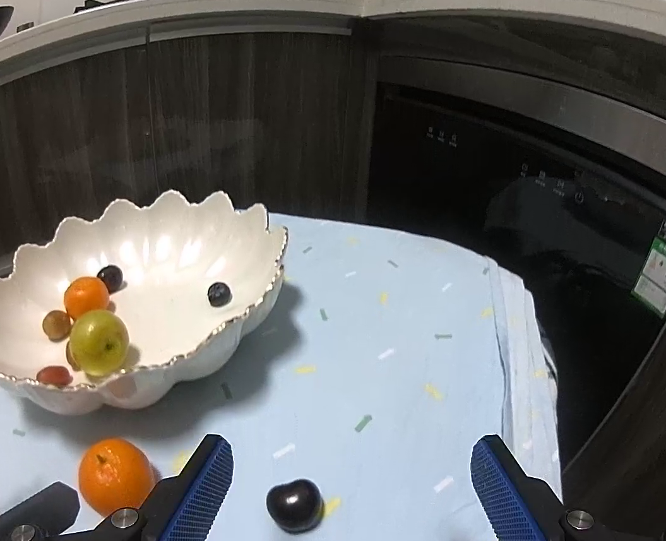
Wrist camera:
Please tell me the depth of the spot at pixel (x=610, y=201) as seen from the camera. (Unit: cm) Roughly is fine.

31 centimeters

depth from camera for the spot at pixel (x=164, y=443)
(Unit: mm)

211 millimeters

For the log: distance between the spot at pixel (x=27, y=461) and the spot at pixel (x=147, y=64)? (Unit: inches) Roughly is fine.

23 inches

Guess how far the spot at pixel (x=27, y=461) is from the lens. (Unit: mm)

181 millimeters

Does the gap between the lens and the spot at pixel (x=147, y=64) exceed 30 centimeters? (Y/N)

Y

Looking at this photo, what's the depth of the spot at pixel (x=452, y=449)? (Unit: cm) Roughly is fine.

21 centimeters

